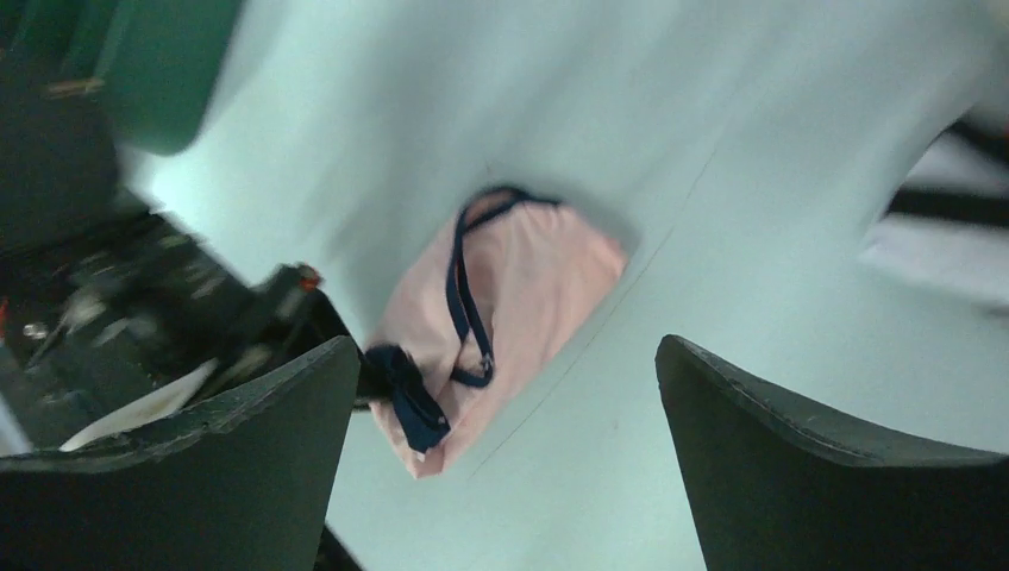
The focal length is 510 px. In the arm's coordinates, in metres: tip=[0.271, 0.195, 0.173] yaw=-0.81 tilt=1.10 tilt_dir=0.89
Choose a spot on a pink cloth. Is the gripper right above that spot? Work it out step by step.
Pink cloth: pixel (544, 267)
Spot straight below the gripper: (574, 370)
Offset right in the image ≈ -0.015 m
Offset up in the image ≈ 0.061 m
Image right, in the arm's axes = (cos(yaw), sin(yaw)) = (cos(-0.81), sin(-0.81)) = (0.689, -0.724)
Image up, in the arm's axes = (-sin(yaw), cos(yaw)) = (0.724, 0.689)
Move = offset right × image right + offset up × image up = -0.015 × (0.689, -0.724) + 0.061 × (0.724, 0.689) = (0.034, 0.053) m
New position = tip + move = (0.271, 0.195) + (0.034, 0.053) = (0.305, 0.248) m
Distance to move = √(0.034² + 0.053²) = 0.063 m
Lined up (within 0.02 m)? 0.063 ≥ 0.02, so no
